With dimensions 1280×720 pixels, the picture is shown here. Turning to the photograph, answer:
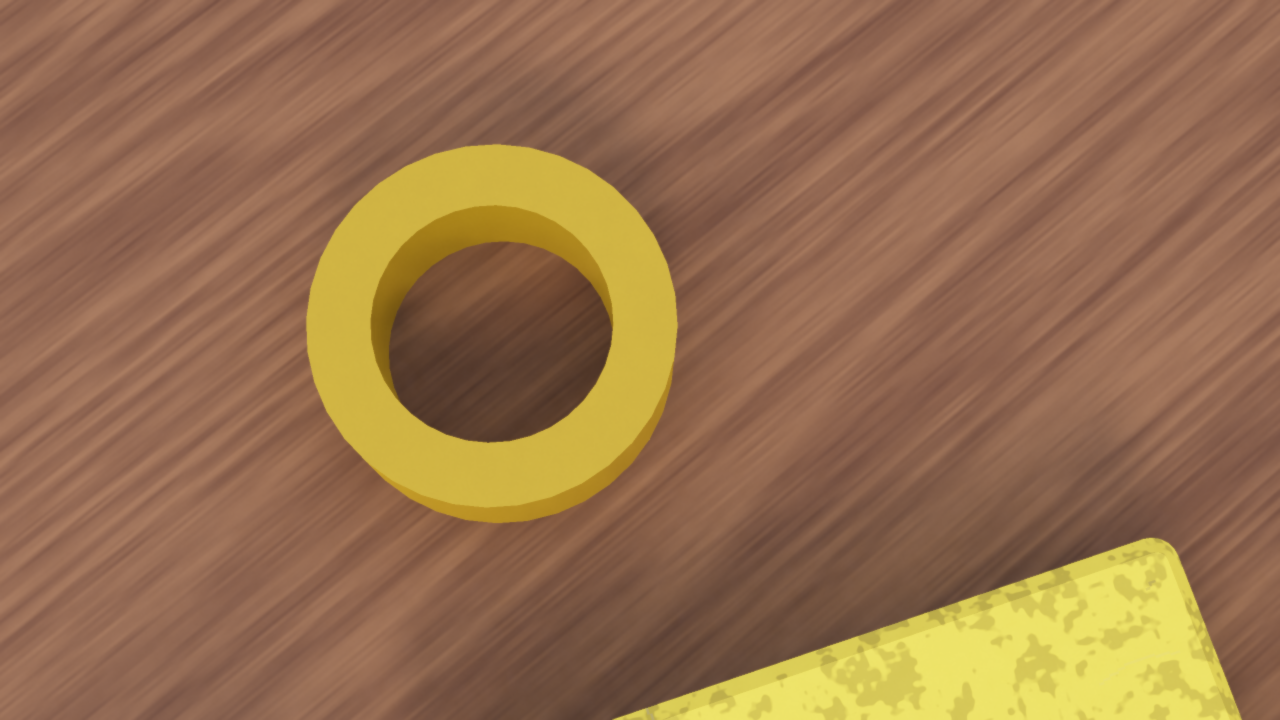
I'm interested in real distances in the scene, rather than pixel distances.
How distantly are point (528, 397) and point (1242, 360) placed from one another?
101 millimetres

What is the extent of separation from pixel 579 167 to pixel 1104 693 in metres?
0.095

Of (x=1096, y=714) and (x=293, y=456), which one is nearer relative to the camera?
(x=1096, y=714)

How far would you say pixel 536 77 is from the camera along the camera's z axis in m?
0.274

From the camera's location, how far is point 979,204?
27.1 centimetres

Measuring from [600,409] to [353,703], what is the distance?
0.177 ft

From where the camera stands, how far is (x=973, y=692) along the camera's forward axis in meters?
0.231

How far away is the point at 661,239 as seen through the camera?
0.270 m

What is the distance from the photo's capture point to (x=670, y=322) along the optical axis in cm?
24.8

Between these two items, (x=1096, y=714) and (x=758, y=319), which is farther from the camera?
(x=758, y=319)

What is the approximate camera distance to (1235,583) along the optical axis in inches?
10.25

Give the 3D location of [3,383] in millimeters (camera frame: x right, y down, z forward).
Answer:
(-90, 3, 265)

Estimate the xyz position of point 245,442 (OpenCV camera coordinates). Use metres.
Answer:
(-0.055, 0.012, 0.264)

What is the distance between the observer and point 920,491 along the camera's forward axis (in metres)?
0.263

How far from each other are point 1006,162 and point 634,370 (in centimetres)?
6.7

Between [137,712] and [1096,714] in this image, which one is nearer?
[1096,714]

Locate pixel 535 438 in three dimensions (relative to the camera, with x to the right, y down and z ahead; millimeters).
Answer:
(-14, 10, 245)

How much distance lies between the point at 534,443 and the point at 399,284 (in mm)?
33

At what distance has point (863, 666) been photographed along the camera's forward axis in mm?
231

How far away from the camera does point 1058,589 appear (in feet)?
0.765

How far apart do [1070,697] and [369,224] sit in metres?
0.109
